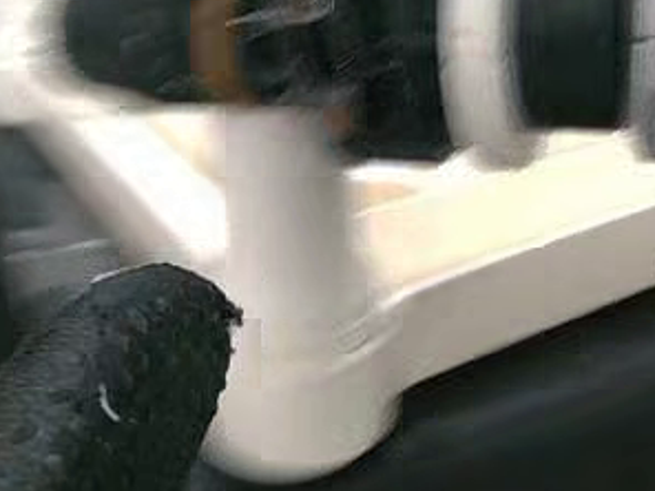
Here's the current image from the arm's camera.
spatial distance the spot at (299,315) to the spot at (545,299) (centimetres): 10.2
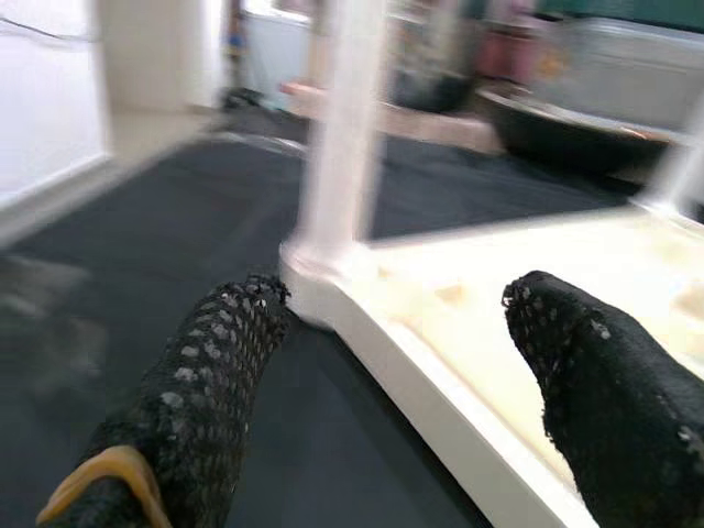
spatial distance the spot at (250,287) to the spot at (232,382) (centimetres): 2.2
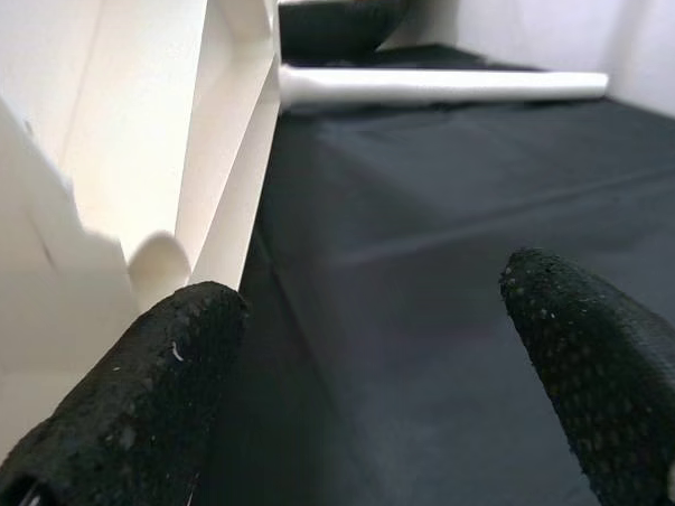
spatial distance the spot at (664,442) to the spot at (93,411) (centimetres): 7.2
